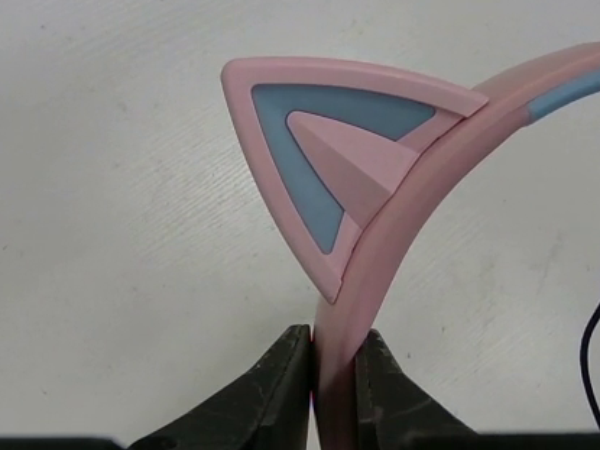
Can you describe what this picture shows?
A dark gripper holds a curved pink band with a pink and blue cat-ear shape on it, above a pale, slightly marked surface.
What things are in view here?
Pink cat-ear headband, dark gripper fingers, black cable, pale surface.
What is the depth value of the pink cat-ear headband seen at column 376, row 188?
~12 centimeters.
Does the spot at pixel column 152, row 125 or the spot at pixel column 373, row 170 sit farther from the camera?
The spot at pixel column 152, row 125.
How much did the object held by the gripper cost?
I can't tell its price from the photo.
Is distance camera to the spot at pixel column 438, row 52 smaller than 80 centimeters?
Yep.
